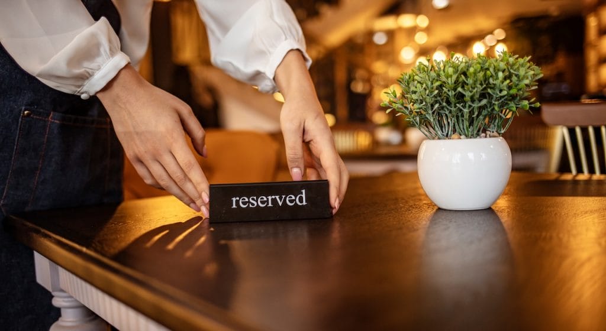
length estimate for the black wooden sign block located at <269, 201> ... 0.15 m
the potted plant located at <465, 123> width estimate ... 0.20 m
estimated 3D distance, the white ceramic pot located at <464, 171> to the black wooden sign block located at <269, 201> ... 0.25 m
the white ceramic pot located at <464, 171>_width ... 0.12 m
